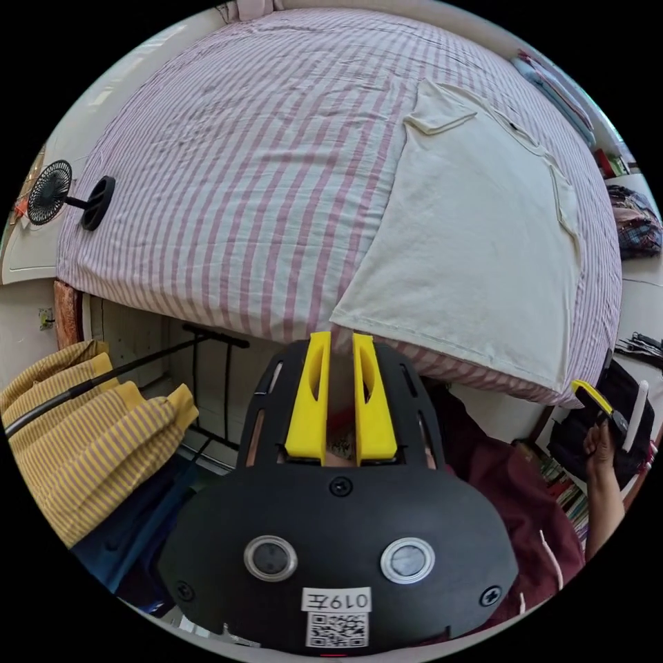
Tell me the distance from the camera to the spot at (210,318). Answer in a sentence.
The spot at (210,318) sits about 14.8 inches away.
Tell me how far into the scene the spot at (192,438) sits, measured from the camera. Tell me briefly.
Roughly 51.9 inches from the viewpoint.
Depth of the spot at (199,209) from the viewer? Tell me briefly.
11.6 inches, roughly.
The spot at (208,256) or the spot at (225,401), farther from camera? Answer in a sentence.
That would be the spot at (225,401).
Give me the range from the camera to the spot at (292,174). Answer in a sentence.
The spot at (292,174) sits about 11.5 inches away.
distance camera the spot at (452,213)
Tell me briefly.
Maybe 11.4 inches.
